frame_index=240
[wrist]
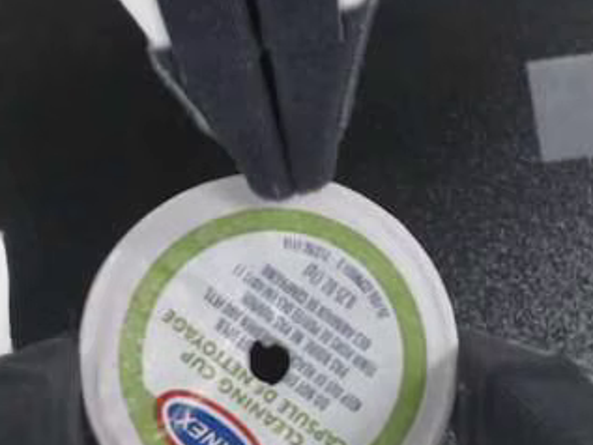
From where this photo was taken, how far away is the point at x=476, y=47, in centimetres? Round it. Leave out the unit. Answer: 20
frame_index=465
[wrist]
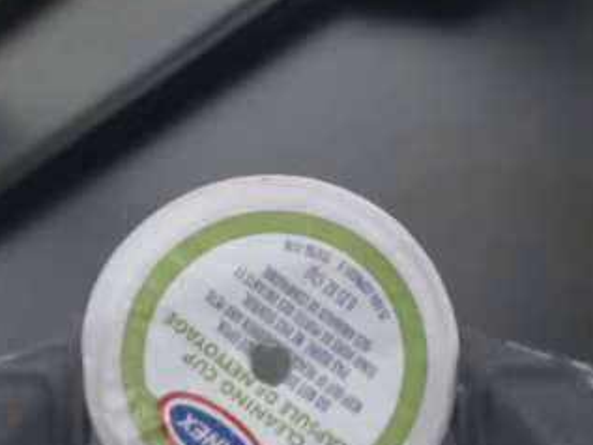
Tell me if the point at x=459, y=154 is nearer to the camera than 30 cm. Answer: nope
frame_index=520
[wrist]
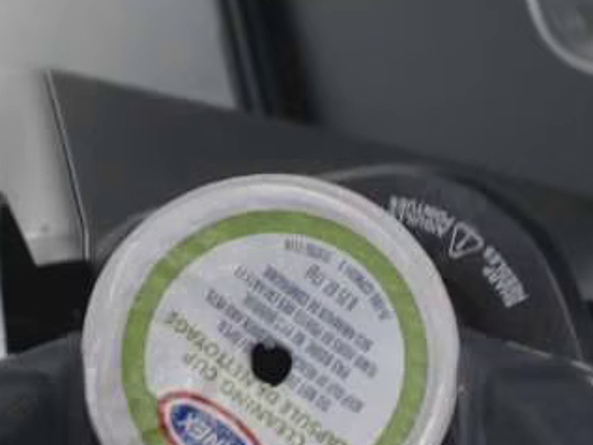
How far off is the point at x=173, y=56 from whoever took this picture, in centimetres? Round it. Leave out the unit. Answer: 68
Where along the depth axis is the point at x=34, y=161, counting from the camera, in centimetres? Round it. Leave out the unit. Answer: 27
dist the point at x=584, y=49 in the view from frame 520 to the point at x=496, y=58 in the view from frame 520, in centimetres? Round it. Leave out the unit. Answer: 11
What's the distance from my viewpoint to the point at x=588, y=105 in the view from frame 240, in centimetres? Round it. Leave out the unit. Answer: 20
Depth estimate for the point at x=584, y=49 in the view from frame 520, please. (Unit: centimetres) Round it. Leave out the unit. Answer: 42
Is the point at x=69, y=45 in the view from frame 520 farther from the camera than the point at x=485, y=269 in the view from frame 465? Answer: yep
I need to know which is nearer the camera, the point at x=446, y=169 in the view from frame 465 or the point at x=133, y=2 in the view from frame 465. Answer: point at x=446, y=169 in the view from frame 465
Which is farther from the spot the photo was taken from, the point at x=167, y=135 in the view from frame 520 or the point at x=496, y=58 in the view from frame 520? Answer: point at x=496, y=58 in the view from frame 520
